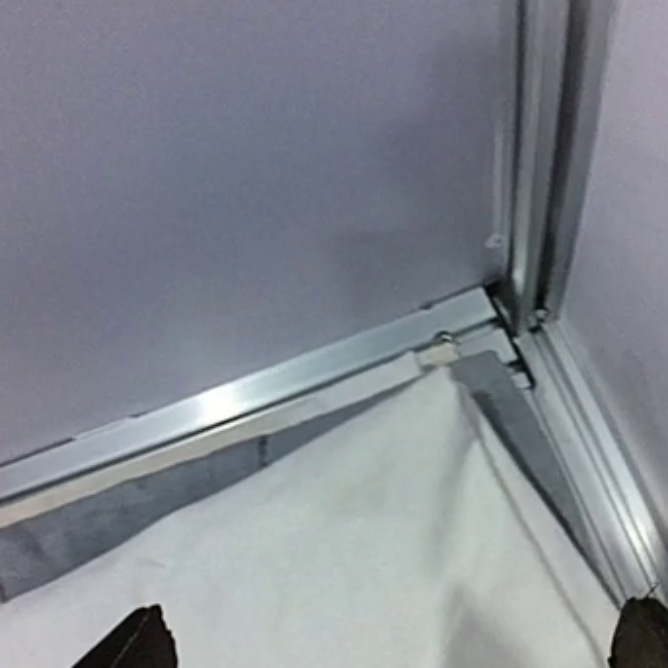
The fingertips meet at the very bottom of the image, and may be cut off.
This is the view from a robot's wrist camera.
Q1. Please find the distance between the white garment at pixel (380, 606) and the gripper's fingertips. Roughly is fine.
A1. I'd put it at 127mm.

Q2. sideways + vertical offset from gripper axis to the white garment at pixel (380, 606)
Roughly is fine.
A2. It's 3mm left and 94mm down in the gripper's frame.

